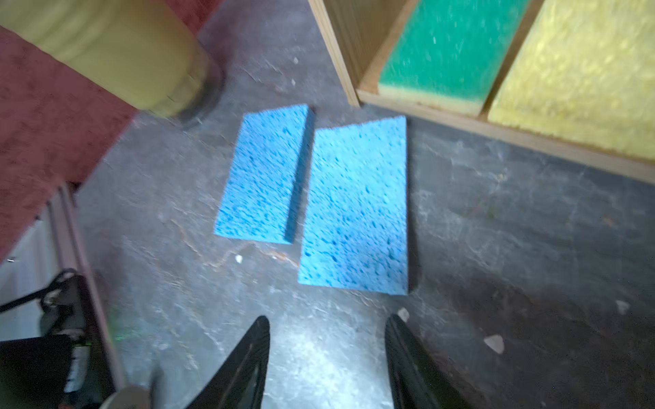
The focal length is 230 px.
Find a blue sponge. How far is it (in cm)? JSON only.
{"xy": [355, 222], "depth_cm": 16.6}
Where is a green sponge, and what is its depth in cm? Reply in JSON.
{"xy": [442, 67], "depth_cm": 14.7}
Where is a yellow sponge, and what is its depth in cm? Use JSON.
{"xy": [576, 92], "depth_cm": 11.7}
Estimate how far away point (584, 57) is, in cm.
12.0
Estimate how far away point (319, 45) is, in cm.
25.7
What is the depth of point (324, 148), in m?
0.20
